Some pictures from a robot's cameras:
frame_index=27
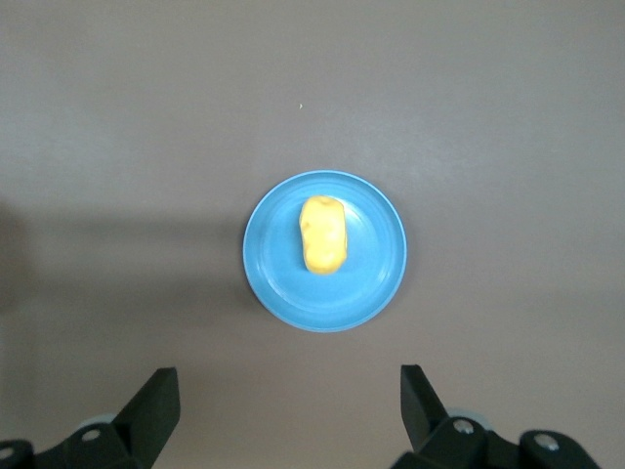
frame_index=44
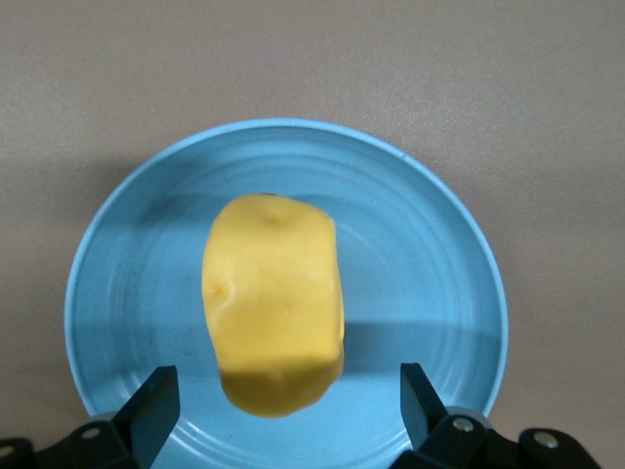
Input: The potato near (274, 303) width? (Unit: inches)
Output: 2 inches, roughly.
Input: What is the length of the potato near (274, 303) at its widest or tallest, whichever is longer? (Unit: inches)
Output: Somewhere around 3 inches.
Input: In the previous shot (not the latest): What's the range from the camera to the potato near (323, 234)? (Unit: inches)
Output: About 17 inches.
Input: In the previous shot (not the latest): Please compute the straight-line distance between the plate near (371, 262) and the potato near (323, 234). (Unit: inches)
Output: Roughly 3 inches.
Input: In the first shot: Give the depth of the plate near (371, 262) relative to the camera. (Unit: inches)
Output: About 18 inches from the camera.
